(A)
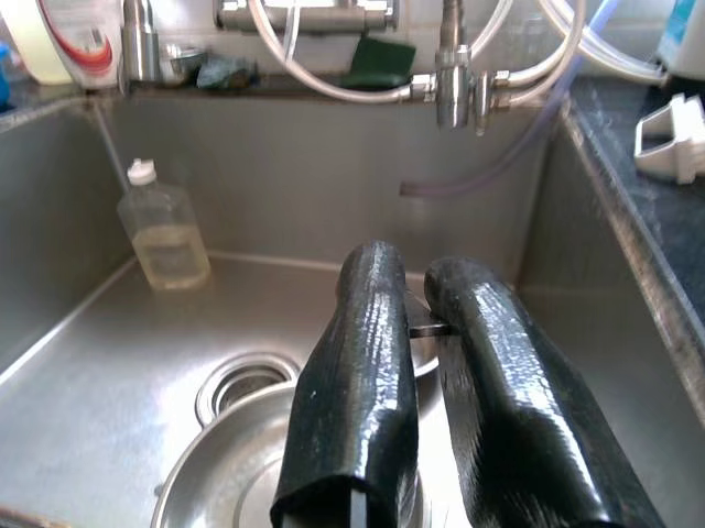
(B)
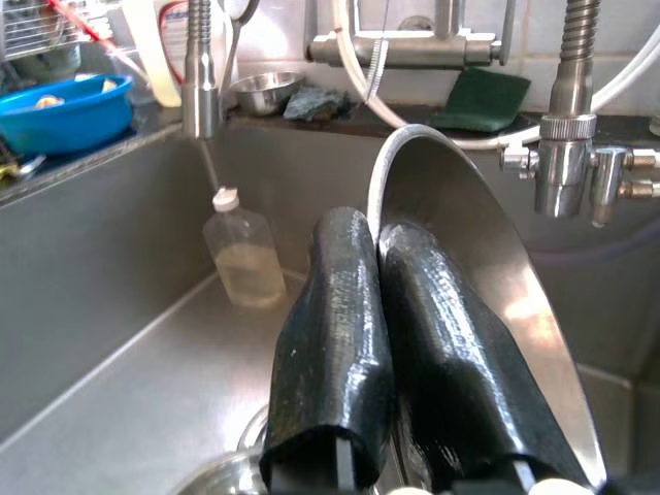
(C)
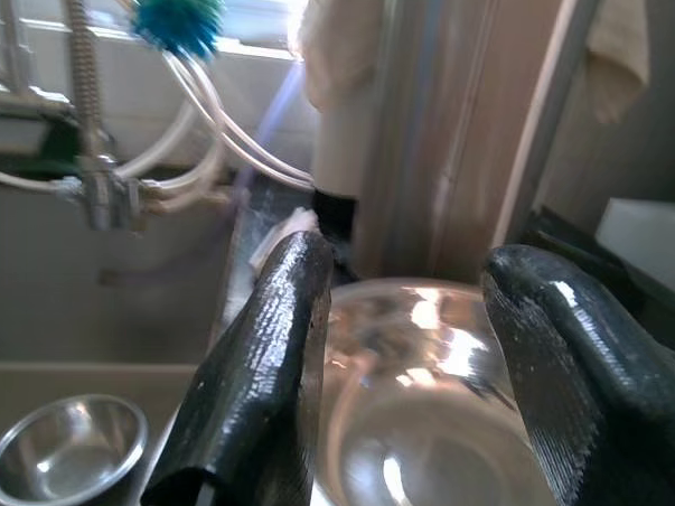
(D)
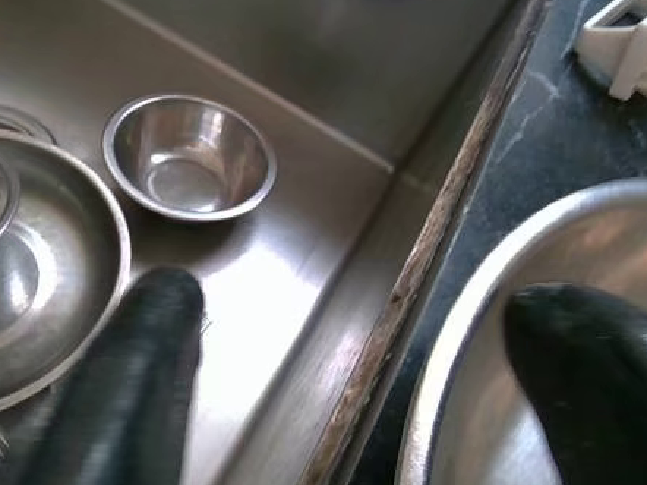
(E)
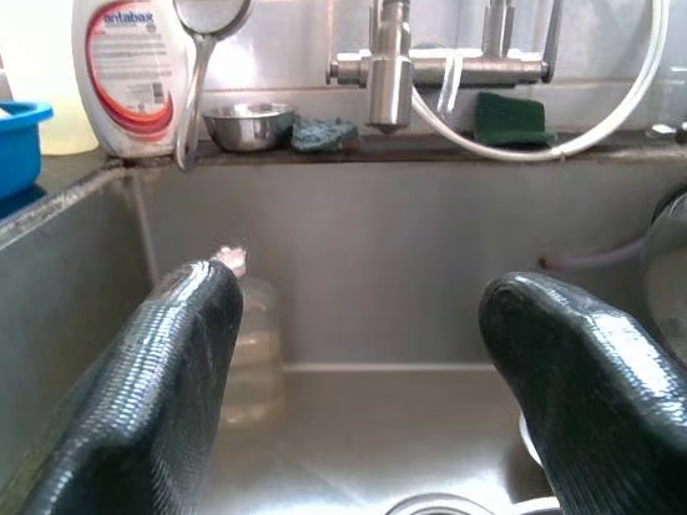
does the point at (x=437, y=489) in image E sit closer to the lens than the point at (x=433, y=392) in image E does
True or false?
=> true
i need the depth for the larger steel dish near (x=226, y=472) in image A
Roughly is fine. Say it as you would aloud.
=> thirty-six centimetres
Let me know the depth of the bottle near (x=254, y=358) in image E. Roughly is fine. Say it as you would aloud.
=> forty-four centimetres
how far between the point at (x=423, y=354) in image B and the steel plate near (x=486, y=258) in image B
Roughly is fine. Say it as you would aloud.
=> seventeen centimetres
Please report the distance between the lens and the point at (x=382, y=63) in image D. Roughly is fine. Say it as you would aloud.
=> forty-five centimetres
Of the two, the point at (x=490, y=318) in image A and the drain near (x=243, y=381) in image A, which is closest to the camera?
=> the point at (x=490, y=318) in image A
